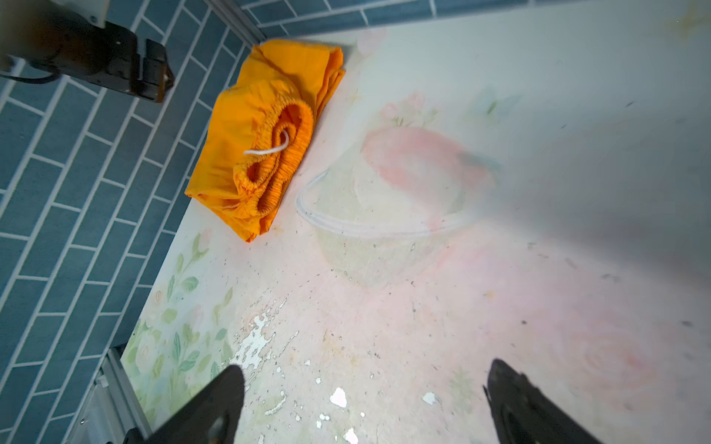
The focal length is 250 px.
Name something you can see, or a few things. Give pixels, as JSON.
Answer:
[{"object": "white cord", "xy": [279, 149]}]

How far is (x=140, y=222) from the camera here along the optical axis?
520mm

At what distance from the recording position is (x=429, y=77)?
0.314 m

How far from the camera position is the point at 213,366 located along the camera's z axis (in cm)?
37.4

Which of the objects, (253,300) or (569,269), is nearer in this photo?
(569,269)

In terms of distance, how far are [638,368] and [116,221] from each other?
0.752 m

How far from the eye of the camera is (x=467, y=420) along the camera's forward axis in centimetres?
21.1

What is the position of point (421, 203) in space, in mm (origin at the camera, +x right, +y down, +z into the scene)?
(67, -27, 278)

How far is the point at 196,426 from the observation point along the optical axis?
0.067 meters

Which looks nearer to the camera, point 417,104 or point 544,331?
point 544,331

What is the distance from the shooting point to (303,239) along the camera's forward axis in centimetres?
34.9

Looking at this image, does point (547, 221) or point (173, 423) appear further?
point (547, 221)

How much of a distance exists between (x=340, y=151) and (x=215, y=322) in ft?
1.040

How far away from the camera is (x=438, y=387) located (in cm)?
22.7

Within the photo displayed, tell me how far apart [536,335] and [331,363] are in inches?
8.02

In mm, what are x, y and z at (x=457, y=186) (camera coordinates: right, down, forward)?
(101, -43, 263)

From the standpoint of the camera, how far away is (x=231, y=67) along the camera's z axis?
0.567 metres

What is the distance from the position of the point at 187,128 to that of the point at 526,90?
0.615 m
